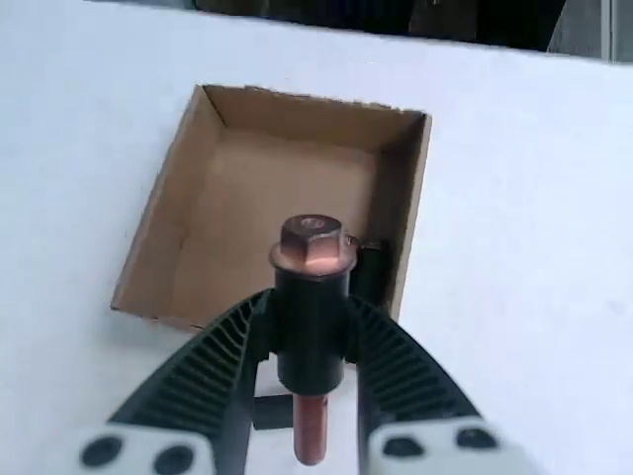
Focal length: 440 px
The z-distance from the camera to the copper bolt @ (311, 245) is 11.6 cm.
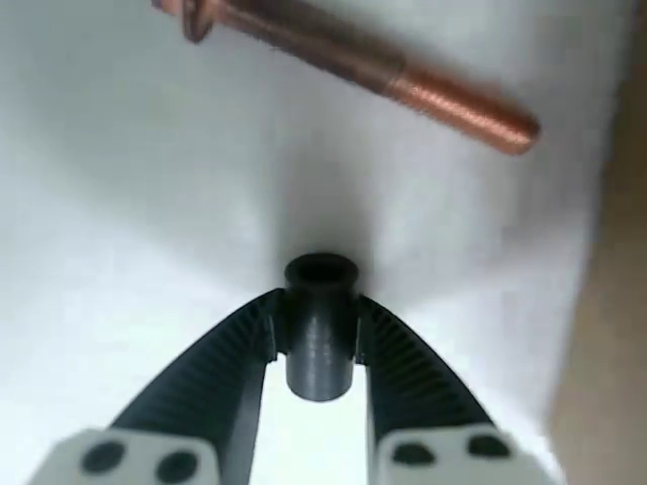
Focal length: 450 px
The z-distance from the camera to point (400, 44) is 9.6 cm.
